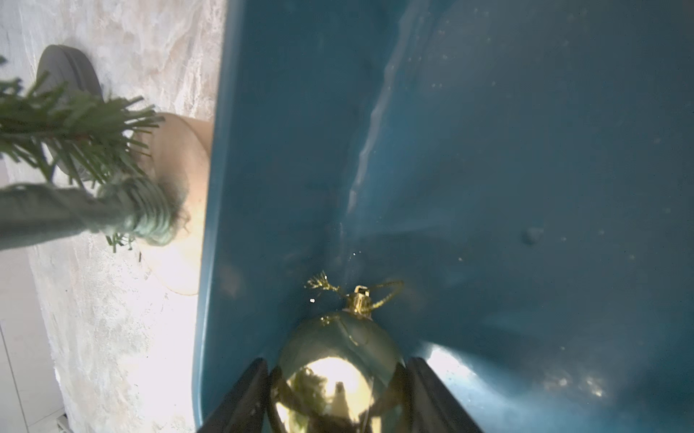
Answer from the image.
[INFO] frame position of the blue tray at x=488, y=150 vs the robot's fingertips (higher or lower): higher
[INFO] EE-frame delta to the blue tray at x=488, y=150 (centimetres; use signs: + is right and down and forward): [+5.3, -7.2, +2.7]
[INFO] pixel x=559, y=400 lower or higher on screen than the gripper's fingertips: lower
